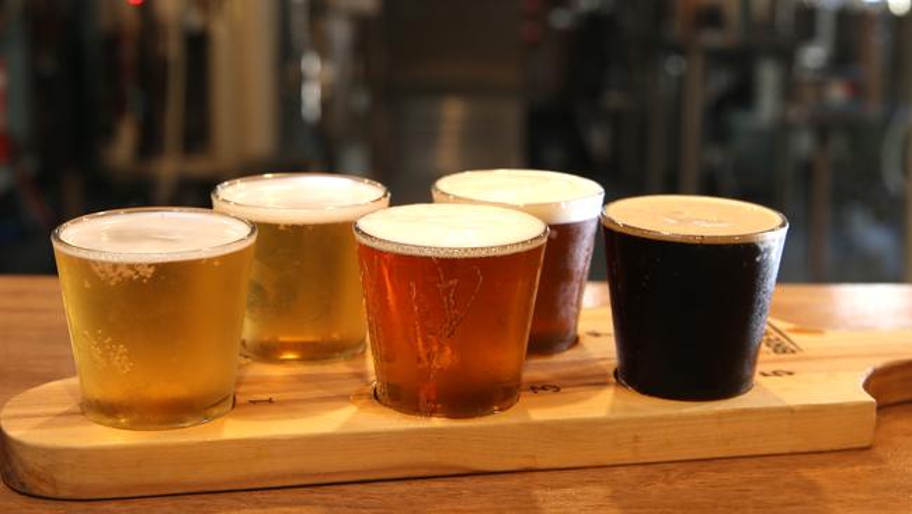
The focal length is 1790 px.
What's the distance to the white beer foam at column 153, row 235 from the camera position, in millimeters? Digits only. 691
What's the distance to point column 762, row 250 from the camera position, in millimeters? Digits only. 703
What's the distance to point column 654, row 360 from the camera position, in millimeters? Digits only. 726
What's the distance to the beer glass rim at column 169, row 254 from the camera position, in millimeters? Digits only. 658
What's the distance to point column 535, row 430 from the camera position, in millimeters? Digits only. 696
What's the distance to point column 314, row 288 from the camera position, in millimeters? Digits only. 752
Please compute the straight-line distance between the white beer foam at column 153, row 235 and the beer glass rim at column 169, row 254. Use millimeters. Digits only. 36
